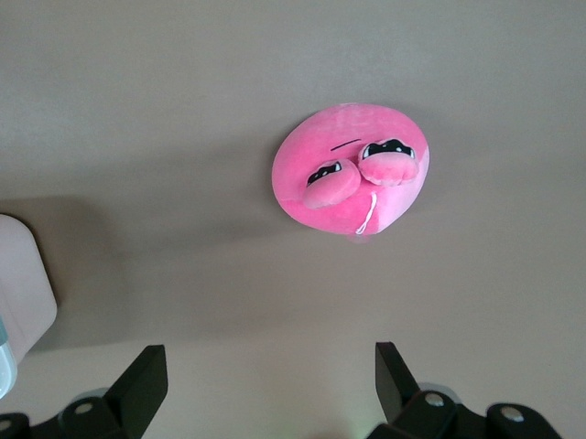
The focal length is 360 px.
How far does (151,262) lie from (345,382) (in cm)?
39.0

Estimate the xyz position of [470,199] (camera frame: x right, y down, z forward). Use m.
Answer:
(0.260, -0.031, 0.524)

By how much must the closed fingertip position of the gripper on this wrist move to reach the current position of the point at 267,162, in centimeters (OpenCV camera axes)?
(-2.8, -14.3, 33.7)

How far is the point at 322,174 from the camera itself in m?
0.351

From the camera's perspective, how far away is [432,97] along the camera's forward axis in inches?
18.82

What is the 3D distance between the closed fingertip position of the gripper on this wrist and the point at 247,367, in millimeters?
490

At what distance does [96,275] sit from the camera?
0.549 metres

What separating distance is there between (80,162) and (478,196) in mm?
577

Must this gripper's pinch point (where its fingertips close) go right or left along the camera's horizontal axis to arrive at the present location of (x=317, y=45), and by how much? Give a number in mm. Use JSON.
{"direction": "right", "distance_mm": 39}

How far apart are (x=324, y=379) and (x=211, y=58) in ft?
1.769

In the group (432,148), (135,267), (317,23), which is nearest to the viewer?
(317,23)

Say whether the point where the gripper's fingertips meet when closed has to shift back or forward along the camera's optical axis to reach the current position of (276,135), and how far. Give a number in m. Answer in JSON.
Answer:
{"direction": "forward", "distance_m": 0.326}

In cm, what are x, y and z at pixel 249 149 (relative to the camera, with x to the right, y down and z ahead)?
(-6.4, -10.0, 49.4)

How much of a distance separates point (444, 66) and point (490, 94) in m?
0.076

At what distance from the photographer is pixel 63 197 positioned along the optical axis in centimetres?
50.9

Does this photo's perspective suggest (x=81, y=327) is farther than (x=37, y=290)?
Yes

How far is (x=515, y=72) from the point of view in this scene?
470mm

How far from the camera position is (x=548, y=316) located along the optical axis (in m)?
0.589

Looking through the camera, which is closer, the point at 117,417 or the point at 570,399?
the point at 117,417

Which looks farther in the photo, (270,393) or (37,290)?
(270,393)

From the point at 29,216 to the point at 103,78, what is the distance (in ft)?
0.769

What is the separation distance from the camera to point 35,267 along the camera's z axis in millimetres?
505

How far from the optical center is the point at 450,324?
590mm

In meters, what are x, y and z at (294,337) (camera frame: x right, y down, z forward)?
(-0.001, 0.196, 0.592)

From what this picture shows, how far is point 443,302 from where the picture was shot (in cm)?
57.6

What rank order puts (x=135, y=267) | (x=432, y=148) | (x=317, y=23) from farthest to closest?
(x=135, y=267) → (x=432, y=148) → (x=317, y=23)

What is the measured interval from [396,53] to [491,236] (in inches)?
12.13
